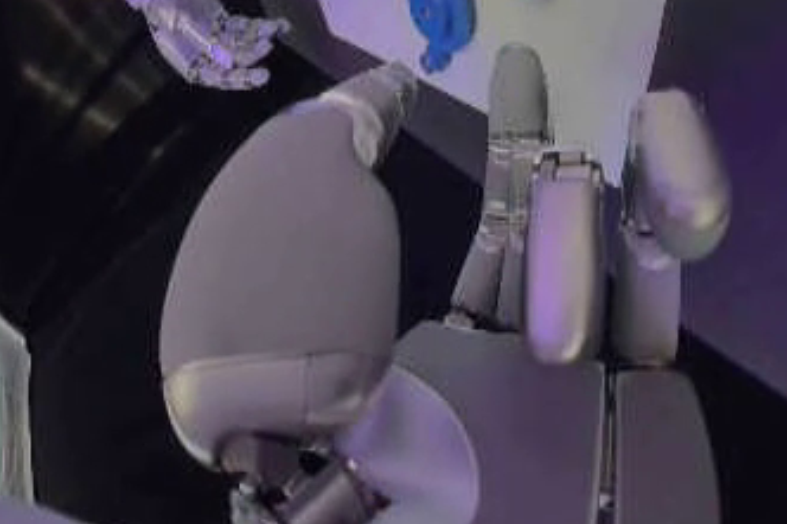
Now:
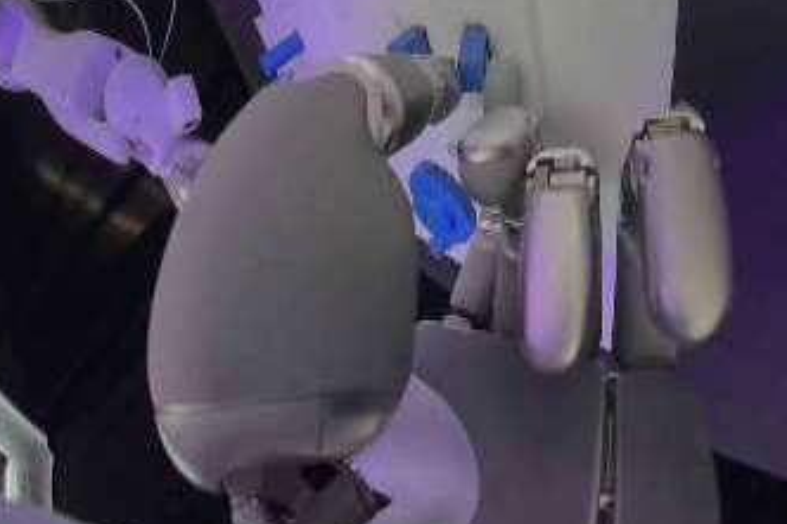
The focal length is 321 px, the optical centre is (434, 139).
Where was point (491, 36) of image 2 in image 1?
out of view
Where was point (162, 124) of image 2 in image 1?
out of view
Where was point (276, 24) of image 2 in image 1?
out of view
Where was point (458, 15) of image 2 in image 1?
out of view
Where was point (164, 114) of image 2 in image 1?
out of view
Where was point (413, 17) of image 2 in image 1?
out of view
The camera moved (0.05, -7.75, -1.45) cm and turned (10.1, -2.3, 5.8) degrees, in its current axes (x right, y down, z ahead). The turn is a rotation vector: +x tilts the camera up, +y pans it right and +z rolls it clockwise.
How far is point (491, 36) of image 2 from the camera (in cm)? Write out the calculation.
Match in image 1: out of view, so can't triangulate
Depth by eye ~ 12.9 cm
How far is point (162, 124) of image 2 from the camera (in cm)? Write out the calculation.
Match in image 1: out of view, so can't triangulate
Depth by eye ~ 27.5 cm
